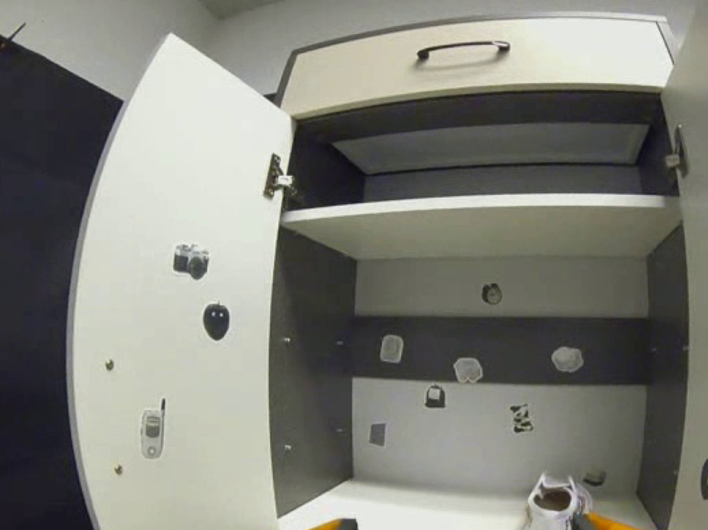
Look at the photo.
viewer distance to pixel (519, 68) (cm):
43.8
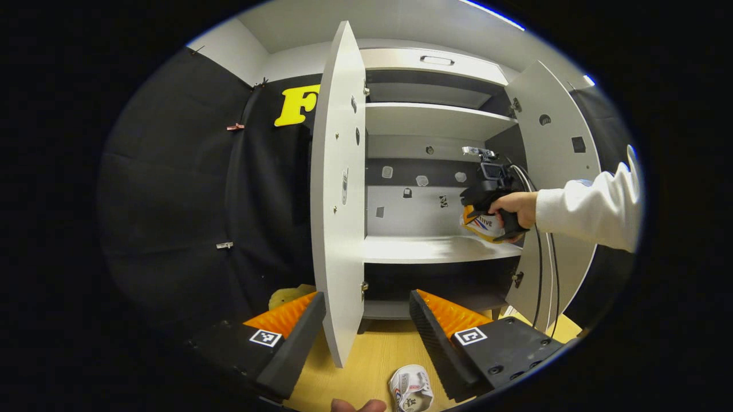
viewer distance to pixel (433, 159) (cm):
65.0
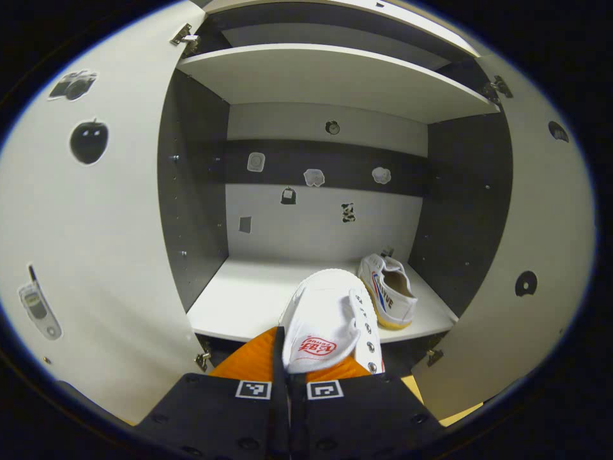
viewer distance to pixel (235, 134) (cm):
39.1
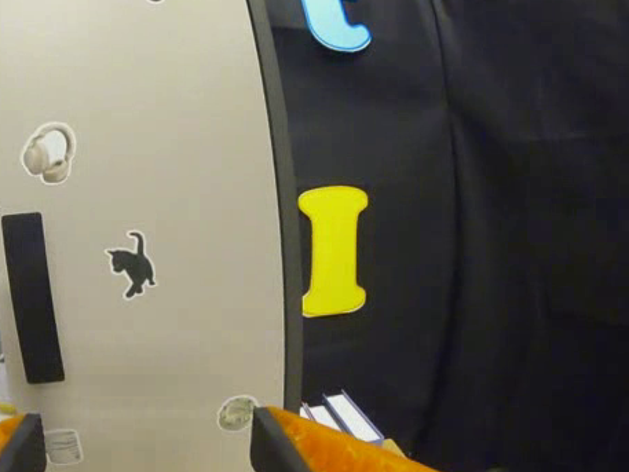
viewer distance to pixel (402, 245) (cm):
106.9
